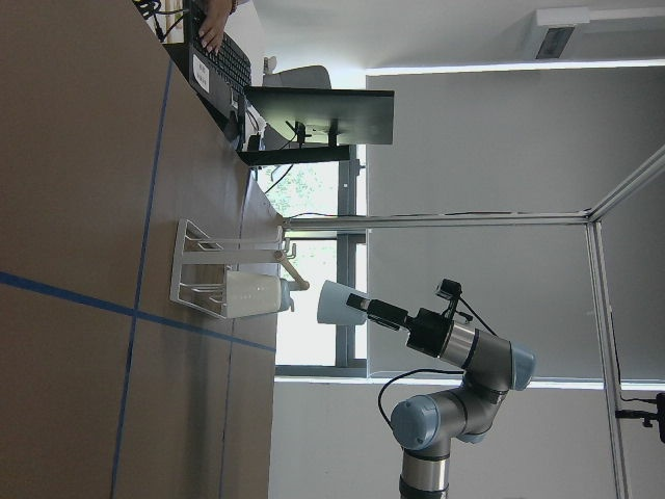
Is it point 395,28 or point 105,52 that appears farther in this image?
point 395,28

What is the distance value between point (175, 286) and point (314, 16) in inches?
81.04

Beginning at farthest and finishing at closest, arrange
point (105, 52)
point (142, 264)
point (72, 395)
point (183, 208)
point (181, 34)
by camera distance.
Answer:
point (181, 34), point (183, 208), point (142, 264), point (105, 52), point (72, 395)

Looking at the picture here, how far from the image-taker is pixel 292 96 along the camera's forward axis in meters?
1.014

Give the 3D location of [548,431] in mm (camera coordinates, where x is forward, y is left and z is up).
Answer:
(2265, -1010, -843)

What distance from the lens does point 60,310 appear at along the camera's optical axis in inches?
19.63

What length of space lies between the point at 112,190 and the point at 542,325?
7.761 ft

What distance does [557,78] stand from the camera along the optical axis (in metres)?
2.804

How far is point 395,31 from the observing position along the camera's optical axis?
2.509 metres

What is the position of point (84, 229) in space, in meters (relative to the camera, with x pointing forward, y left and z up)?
(0.538, 0.277, 0.026)

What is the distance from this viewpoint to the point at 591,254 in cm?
134.9

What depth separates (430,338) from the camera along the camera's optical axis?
0.867 metres

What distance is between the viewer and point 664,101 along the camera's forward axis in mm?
2695

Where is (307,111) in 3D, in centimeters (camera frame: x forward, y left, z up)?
(111.4, 6.0, 32.4)

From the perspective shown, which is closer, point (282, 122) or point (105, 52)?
point (105, 52)

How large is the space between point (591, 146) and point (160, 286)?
8.820ft

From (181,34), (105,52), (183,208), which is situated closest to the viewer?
(105,52)

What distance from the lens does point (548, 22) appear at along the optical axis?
2.290 m

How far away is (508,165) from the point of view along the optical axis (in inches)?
107.51

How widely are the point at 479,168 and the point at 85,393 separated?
255.2 cm

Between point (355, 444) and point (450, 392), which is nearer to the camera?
point (450, 392)

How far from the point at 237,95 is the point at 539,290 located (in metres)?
1.921

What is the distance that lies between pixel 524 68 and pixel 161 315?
2773mm
